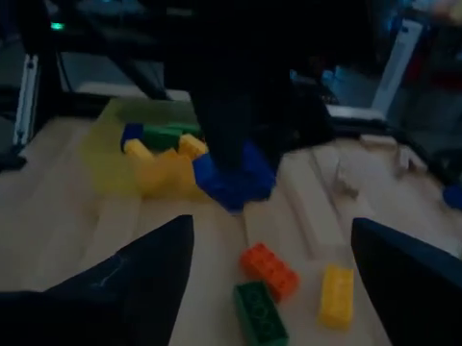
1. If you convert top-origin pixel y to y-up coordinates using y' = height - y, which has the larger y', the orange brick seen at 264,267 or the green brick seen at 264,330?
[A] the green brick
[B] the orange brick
[B]
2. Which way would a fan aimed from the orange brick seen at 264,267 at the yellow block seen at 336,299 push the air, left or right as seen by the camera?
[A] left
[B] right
[B]
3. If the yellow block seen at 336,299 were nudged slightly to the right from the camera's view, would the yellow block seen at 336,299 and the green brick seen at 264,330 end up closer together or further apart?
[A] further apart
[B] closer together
[A]
